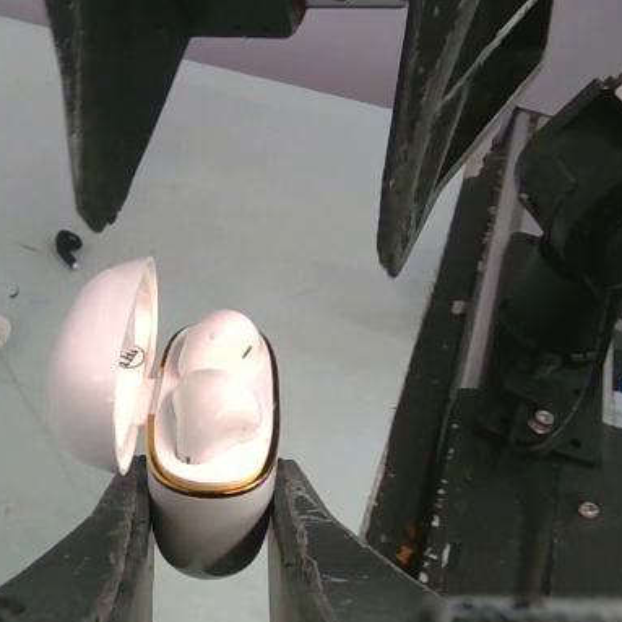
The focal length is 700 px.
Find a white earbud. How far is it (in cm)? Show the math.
Location: (215, 401)
Edges: (174, 419), (262, 412)
Size in pixels = √((262 − 174)² + (419 − 412)²) = 88 px
Real size ≈ 1.4 cm
Depth = focal length × real size / size in pixels = 700 × 1.4 / 88 = 11.1 cm
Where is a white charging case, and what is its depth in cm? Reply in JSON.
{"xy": [109, 387], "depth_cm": 10.7}
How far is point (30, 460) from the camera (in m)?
0.37
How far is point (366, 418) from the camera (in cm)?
40.4
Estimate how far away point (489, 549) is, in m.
0.35
